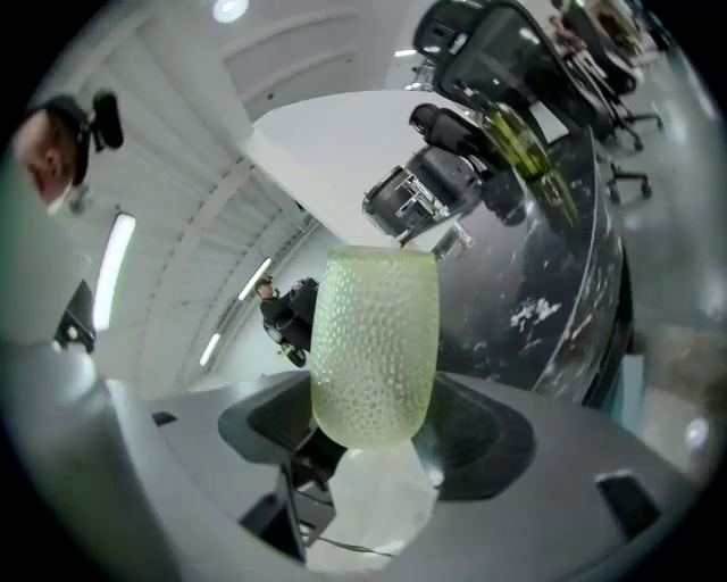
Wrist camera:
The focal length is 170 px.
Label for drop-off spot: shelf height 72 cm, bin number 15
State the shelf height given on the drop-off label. 72 cm
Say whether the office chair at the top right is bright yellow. No, the office chair at the top right is black.
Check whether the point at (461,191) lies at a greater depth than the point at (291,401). yes
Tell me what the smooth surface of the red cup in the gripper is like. The cup in the gripper is actually pale green, and its surface is bumpy rather than smooth.
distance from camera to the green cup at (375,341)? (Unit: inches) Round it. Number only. 3
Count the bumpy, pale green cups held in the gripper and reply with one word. One
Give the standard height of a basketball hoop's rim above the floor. 10 feet (about 3.05 m)
